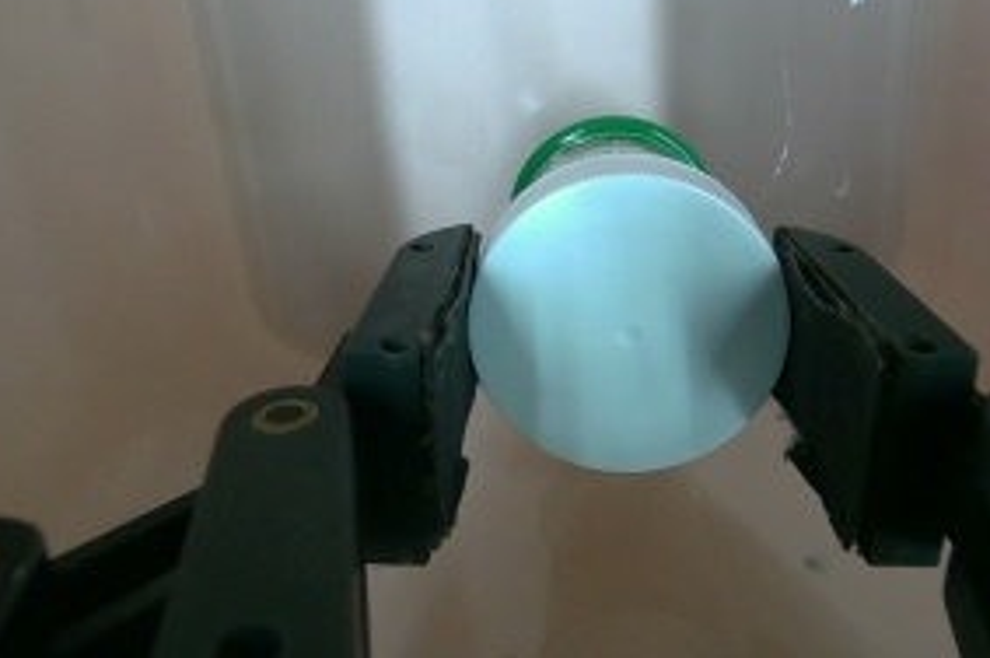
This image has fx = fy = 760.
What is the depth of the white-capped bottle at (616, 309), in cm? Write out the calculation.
Real size ≈ 3.7 cm
Edges: (508, 418), (734, 193)
Size in the image = sqrt((734 - 508)^2 + (418 - 193)^2) = 319 px
Distance from the camera = focal length * real size / size in the image = 760 * 3.7 / 319 = 8.8 cm
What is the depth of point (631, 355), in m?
0.087
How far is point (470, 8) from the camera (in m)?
0.148
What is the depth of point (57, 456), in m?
0.175
